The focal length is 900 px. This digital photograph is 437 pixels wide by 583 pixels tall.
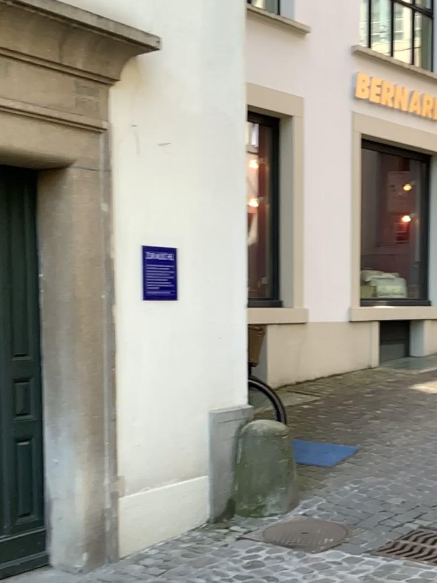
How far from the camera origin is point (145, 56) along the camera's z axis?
4.67 meters

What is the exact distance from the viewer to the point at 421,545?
4.35 metres

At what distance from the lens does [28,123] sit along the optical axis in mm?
4096

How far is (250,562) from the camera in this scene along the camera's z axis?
4.35 m

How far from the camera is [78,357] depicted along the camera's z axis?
436cm

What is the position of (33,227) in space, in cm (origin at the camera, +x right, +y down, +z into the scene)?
(-89, -30, 444)

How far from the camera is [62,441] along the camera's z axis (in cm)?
435

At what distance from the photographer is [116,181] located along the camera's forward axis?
4.56m

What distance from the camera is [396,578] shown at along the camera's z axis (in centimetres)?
392

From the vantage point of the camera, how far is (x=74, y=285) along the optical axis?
435 cm
